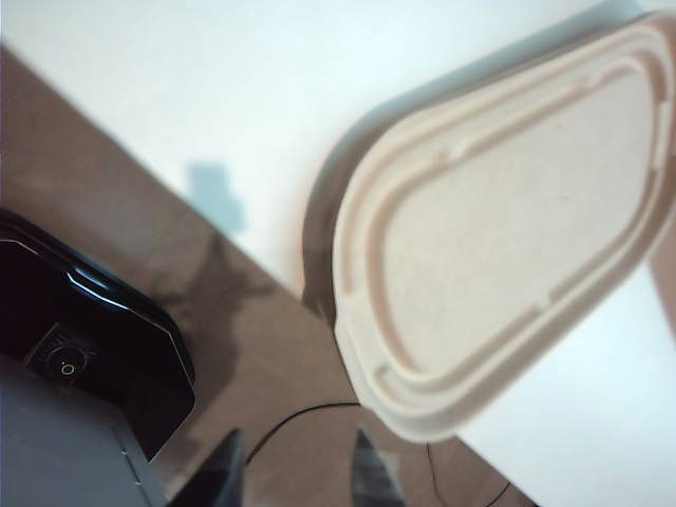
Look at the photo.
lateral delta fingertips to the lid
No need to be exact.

In the left-right direction, the lid is displaced from the claw by 7 cm right.

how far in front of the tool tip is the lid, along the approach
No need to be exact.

In the gripper's forward direction, the gap from the tips to the lid measures 11 cm.

